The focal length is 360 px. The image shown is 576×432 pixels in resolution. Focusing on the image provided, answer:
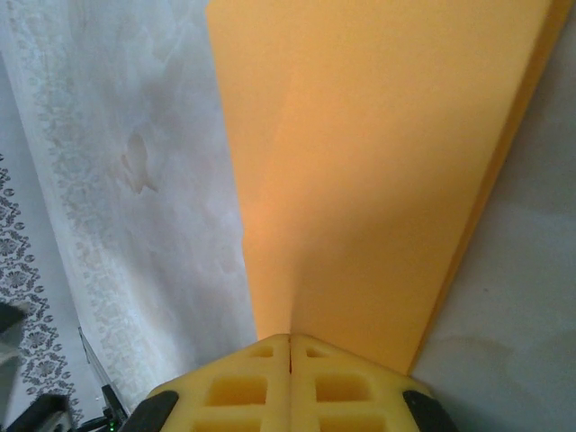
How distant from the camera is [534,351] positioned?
0.162 feet

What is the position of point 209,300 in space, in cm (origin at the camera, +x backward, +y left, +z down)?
(-13.6, 3.0, 3.1)

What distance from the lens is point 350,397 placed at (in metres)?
0.07

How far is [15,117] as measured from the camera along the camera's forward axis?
0.59 m

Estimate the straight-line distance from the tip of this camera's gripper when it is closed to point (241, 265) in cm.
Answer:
3.0

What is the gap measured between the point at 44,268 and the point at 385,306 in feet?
2.41

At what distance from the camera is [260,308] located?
102 millimetres

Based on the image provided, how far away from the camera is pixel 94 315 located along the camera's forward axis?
0.43m

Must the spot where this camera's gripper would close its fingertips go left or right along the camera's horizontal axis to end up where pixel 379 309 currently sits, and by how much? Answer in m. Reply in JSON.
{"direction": "right", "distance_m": 0.017}

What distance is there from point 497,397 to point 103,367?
1.858 ft

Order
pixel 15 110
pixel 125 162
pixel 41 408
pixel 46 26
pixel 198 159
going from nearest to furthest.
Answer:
1. pixel 198 159
2. pixel 41 408
3. pixel 125 162
4. pixel 46 26
5. pixel 15 110

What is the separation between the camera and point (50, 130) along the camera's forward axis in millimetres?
336

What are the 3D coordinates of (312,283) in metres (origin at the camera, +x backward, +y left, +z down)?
(-0.082, -0.006, 0.015)

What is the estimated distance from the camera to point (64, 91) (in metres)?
0.24

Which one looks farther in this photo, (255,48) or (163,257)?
(163,257)

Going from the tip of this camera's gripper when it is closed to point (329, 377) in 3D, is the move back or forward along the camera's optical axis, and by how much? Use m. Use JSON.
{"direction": "back", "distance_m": 0.023}

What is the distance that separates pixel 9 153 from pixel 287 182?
701mm

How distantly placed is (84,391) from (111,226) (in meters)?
0.63

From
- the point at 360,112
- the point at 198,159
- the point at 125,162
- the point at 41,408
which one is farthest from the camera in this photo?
the point at 125,162

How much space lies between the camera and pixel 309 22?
0.211 ft

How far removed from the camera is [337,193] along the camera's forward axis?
7.0 centimetres

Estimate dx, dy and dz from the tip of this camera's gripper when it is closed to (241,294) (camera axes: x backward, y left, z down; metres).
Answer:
(-0.020, 0.016, -0.011)

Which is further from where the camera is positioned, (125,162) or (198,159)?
(125,162)

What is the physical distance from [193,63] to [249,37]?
1.18 inches

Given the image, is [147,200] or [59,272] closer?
[147,200]

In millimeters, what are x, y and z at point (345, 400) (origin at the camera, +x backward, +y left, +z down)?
(-72, -12, 37)
